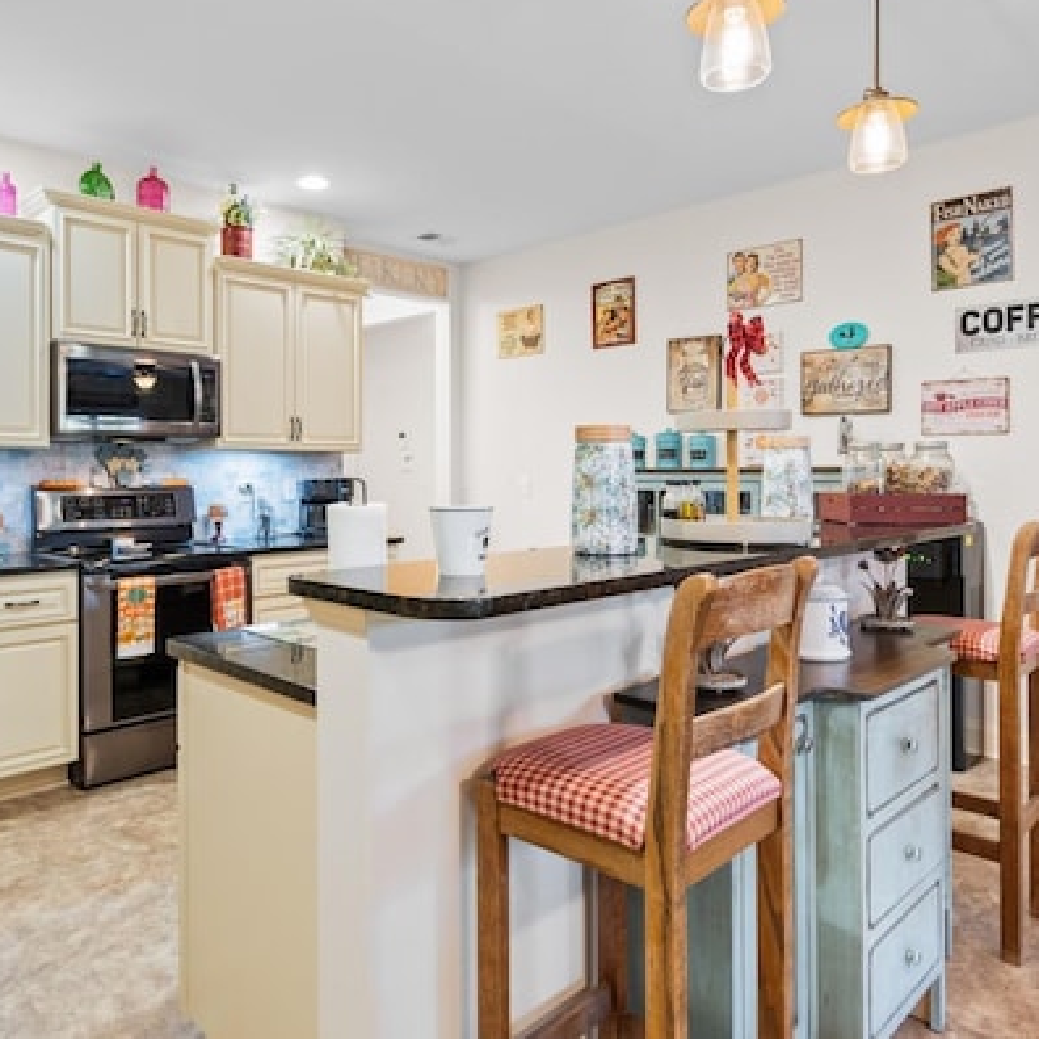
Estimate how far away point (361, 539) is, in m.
1.710
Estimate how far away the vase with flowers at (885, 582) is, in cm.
233.5
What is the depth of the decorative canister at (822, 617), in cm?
191.0
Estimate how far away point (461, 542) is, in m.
1.504
